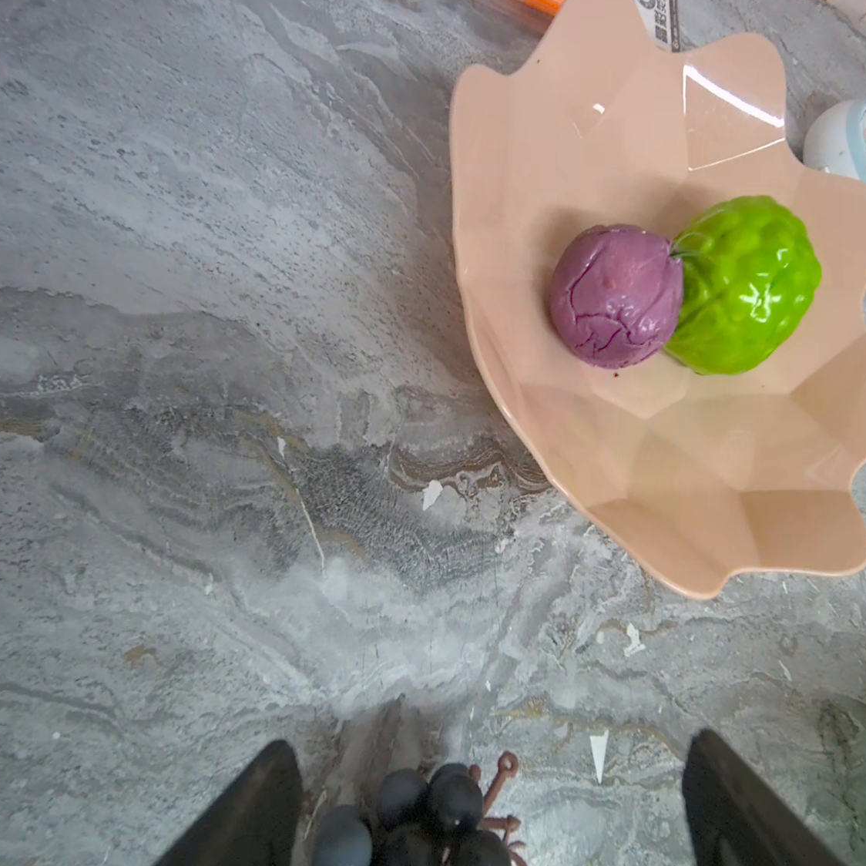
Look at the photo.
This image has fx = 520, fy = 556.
1. Should a planner that only sees the right half of the picture be able to grasp the purple round fruit @ <616, 288>?
Yes
2. Would swinging the camera right bring the fruit bowl @ <709, 468> closer to the middle of the image?
Yes
